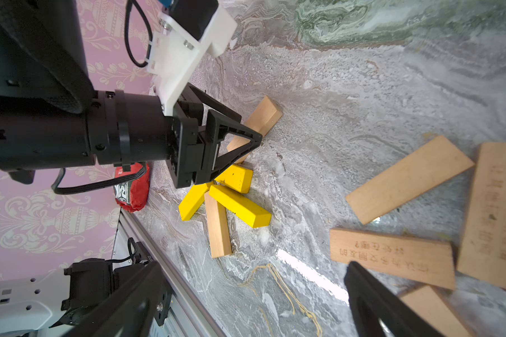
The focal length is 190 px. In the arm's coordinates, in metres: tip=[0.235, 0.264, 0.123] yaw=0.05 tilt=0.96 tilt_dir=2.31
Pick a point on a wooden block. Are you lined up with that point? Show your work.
Wooden block: at (390, 256)
Where the gripper would land if it went straight down: (327, 247)
Error right in the picture ≈ 0.045 m
Error up in the picture ≈ 0.000 m
Picture right, in the arm's axes = (cos(yaw), sin(yaw)) = (cos(0.05), sin(0.05)) = (0.999, 0.050)
Picture up, in the arm's axes = (-sin(yaw), cos(yaw)) = (-0.050, 0.999)
Move = error right × picture right + error up × picture up = 0.045 × (0.999, 0.050) + 0.000 × (-0.050, 0.999) = (0.045, 0.002) m
Goal = tip + move = (0.235, 0.264) + (0.045, 0.002) = (0.280, 0.266) m
Length of the move = √(0.045² + 0.002²) = 0.045 m
Lined up (within 0.02 m)? 0.045 ≥ 0.02, so no
